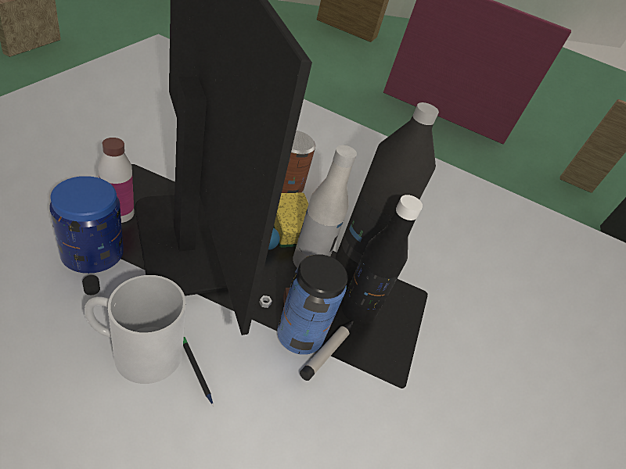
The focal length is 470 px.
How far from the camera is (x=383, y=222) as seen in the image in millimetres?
704

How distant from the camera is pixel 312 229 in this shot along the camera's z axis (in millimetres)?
720

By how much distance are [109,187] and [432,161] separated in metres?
0.451

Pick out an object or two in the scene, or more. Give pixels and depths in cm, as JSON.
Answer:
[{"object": "cap", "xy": [91, 284], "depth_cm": 65.3}, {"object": "bottle", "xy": [326, 209], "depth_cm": 68.8}, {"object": "mug", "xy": [143, 314], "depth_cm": 62.2}]

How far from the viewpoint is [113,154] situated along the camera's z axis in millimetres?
686

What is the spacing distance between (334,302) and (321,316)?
2.8 cm

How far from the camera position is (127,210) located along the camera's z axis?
763 mm

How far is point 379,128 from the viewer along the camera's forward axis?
2.452m

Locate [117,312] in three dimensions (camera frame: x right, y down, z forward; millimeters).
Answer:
(-239, 95, 573)

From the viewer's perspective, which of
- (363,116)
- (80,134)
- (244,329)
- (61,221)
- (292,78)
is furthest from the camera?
(363,116)

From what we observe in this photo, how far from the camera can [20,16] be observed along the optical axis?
6.883ft

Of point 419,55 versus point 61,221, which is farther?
point 419,55

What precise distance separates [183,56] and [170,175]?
257mm

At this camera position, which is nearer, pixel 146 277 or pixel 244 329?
pixel 244 329

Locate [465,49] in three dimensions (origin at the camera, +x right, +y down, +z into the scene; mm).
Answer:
(798, -965, 2438)

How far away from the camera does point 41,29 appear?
2.221 m

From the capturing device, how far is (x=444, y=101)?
263.8cm

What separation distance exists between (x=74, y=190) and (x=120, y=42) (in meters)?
2.188
